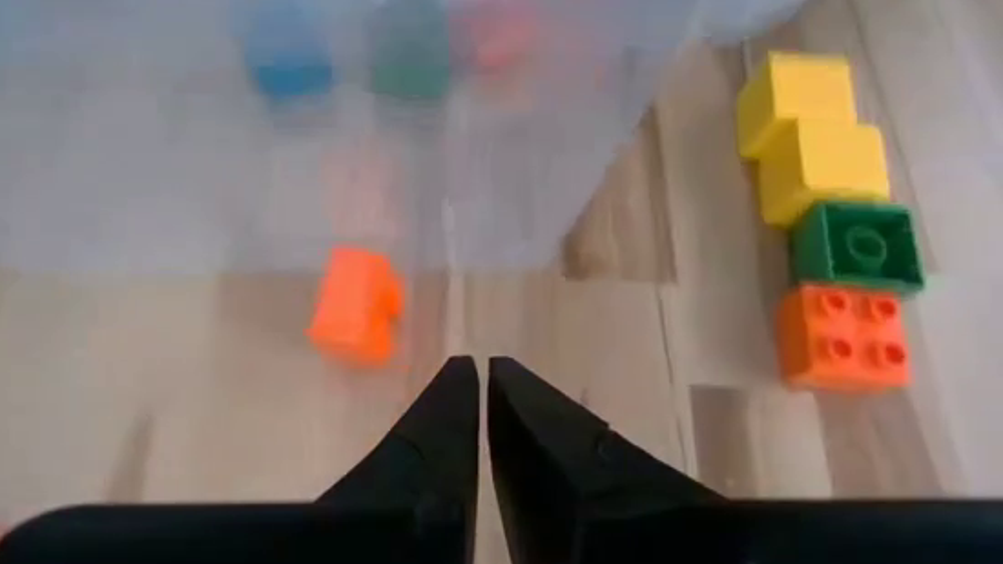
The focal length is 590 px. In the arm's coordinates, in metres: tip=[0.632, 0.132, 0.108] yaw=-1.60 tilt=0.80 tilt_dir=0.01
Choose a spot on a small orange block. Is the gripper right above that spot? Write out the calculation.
Small orange block: at (356, 305)
Spot straight below the gripper: (476, 460)
Gap right in the picture ≈ -0.039 m
Gap up in the picture ≈ 0.046 m
Picture right, in the arm's axes = (cos(yaw), sin(yaw)) = (cos(-1.60), sin(-1.60)) = (-0.029, -1.000)
Picture up, in the arm's axes = (-sin(yaw), cos(yaw)) = (1.000, -0.029)
Move = gap right * picture right + gap up * picture up = -0.039 * (-0.029, -1.000) + 0.046 * (1.000, -0.029) = (0.047, 0.038) m
Goal = tip + move = (0.632, 0.132) + (0.047, 0.038) = (0.679, 0.170) m
Length of the move = sqrt(0.047^2 + 0.038^2) = 0.060 m
Lined up (within 0.02 m)? 0.060 >= 0.02, so no
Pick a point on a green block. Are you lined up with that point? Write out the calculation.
Green block: at (858, 245)
Spot straight below the gripper: (476, 460)
Gap right in the picture ≈ 0.139 m
Gap up in the picture ≈ 0.071 m
Picture right, in the arm's axes = (cos(yaw), sin(yaw)) = (cos(-1.60), sin(-1.60)) = (-0.029, -1.000)
Picture up, in the arm's axes = (-sin(yaw), cos(yaw)) = (1.000, -0.029)
Move = gap right * picture right + gap up * picture up = 0.139 * (-0.029, -1.000) + 0.071 * (1.000, -0.029) = (0.067, -0.141) m
Goal = tip + move = (0.632, 0.132) + (0.067, -0.141) = (0.699, -0.009) m
Length of the move = sqrt(0.067^2 + (-0.141)^2) = 0.156 m
Lined up (within 0.02 m)? 0.156 >= 0.02, so no
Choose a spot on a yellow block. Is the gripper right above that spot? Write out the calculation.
Yellow block: at (812, 132)
Spot straight below the gripper: (476, 460)
Gap right in the picture ≈ 0.128 m
Gap up in the picture ≈ 0.113 m
Picture right, in the arm's axes = (cos(yaw), sin(yaw)) = (cos(-1.60), sin(-1.60)) = (-0.029, -1.000)
Picture up, in the arm's axes = (-sin(yaw), cos(yaw)) = (1.000, -0.029)
Move = gap right * picture right + gap up * picture up = 0.128 * (-0.029, -1.000) + 0.113 * (1.000, -0.029) = (0.109, -0.131) m
Goal = tip + move = (0.632, 0.132) + (0.109, -0.131) = (0.741, 0.001) m
Length of the move = sqrt(0.109^2 + (-0.131)^2) = 0.170 m
Lined up (within 0.02 m)? 0.170 >= 0.02, so no
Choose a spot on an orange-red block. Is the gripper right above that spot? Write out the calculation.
Orange-red block: at (843, 334)
Spot straight below the gripper: (476, 460)
Gap right in the picture ≈ 0.124 m
Gap up in the picture ≈ 0.038 m
Picture right, in the arm's axes = (cos(yaw), sin(yaw)) = (cos(-1.60), sin(-1.60)) = (-0.029, -1.000)
Picture up, in the arm's axes = (-sin(yaw), cos(yaw)) = (1.000, -0.029)
Move = gap right * picture right + gap up * picture up = 0.124 * (-0.029, -1.000) + 0.038 * (1.000, -0.029) = (0.034, -0.125) m
Goal = tip + move = (0.632, 0.132) + (0.034, -0.125) = (0.666, 0.007) m
Length of the move = sqrt(0.034^2 + (-0.125)^2) = 0.130 m
Lined up (within 0.02 m)? 0.130 >= 0.02, so no
